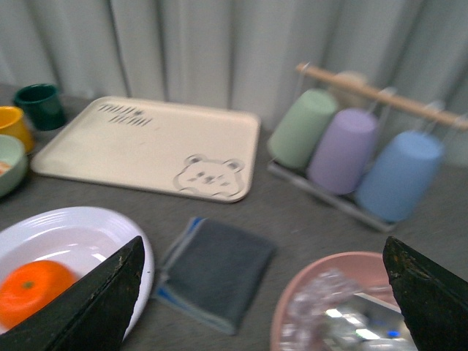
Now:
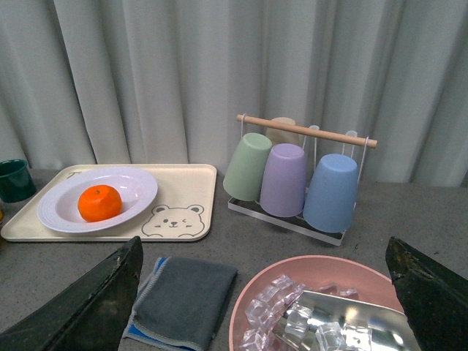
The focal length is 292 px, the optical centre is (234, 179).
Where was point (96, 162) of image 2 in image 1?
[129, 95]
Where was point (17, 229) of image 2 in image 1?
[48, 163]
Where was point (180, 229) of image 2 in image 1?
[215, 187]
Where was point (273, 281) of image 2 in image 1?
[322, 275]
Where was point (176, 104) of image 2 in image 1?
[225, 40]
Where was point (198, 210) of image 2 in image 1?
[236, 167]
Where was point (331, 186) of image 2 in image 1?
[403, 171]
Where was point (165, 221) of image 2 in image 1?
[199, 175]
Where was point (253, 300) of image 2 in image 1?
[298, 293]
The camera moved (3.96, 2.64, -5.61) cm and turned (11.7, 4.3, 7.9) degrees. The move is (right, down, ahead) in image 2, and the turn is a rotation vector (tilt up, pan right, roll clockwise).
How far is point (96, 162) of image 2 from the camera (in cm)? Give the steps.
Match in image 1: (129, 95)
Lens distortion: small
Without the rotation = (129, 95) rotated by (-11.7, -4.3, -7.9) degrees = (101, 172)
Disparity in y = 172 - 162 = 10 px
Pixels from centre = 172 - 179 = -7 px
Depth = (focal length * move down - pixels from centre * move ahead) / disparity = (292 * 2.64 - (-7) * (-5.61)) / 10 = (770.88 - 39.27) / 10 = 731.61 / 10 = 73.2 cm
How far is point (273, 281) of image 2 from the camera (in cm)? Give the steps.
Match in image 1: (322, 275)
Lens distortion: small
Without the rotation = (322, 275) rotated by (-11.7, -4.3, -7.9) degrees = (323, 331)
Disparity in x = 323 - 273 = 50 px
Pixels from centre = 323 - 234 = 89 px
Depth = (focal length * move right - pixels from centre * move ahead) / disparity = (292 * 3.96 - 89 * (-5.61)) / 50 = (1156.32 - (-499.29)) / 50 = 1655.61 / 50 = 33.1 cm
